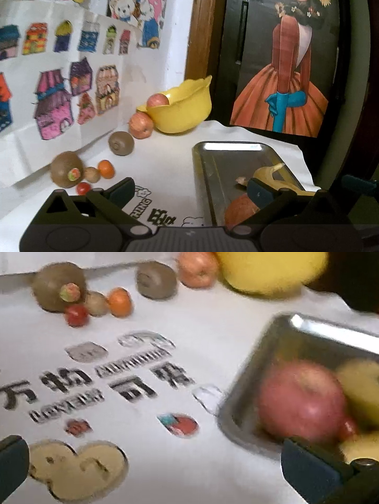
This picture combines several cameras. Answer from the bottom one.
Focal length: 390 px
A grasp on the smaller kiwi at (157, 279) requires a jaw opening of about 56 millimetres.
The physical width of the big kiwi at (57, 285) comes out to 64 millimetres.
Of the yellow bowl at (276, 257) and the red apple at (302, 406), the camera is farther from the yellow bowl.
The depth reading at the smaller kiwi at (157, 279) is 508 millimetres.
